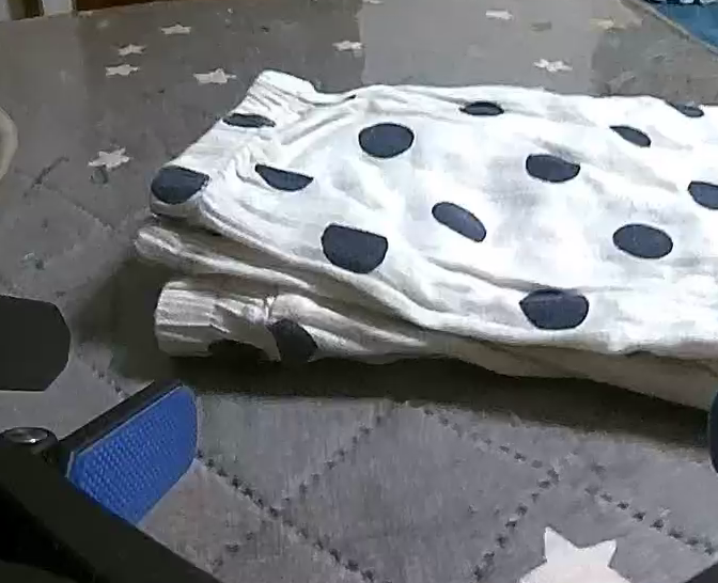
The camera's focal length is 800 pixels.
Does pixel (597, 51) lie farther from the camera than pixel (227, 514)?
yes

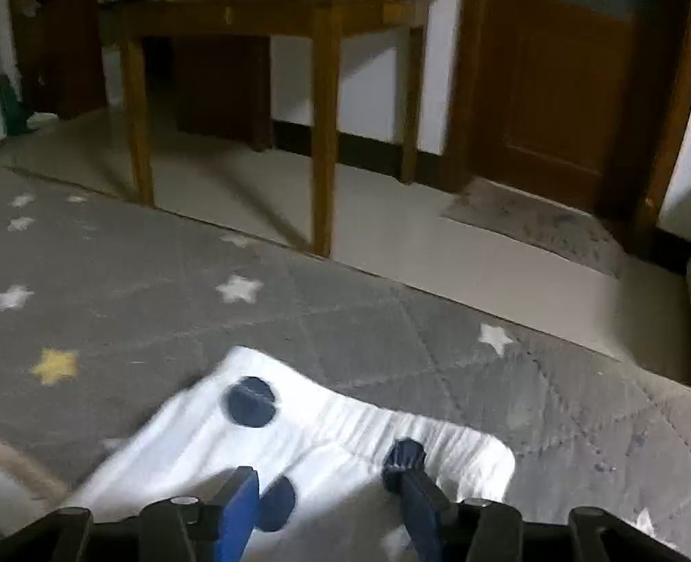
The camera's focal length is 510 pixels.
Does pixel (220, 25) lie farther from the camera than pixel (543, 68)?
no

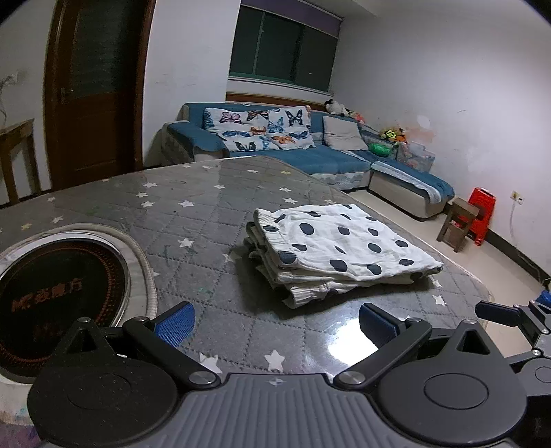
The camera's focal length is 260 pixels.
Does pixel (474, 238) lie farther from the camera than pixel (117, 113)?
yes

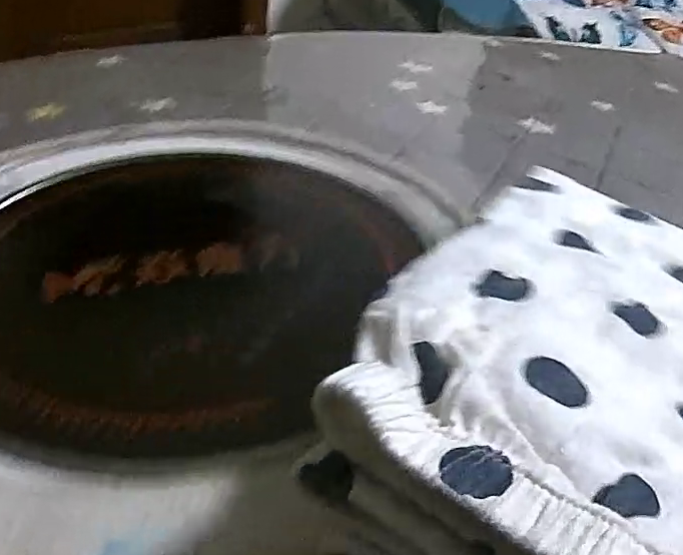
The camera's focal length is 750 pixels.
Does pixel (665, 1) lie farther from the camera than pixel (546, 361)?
yes

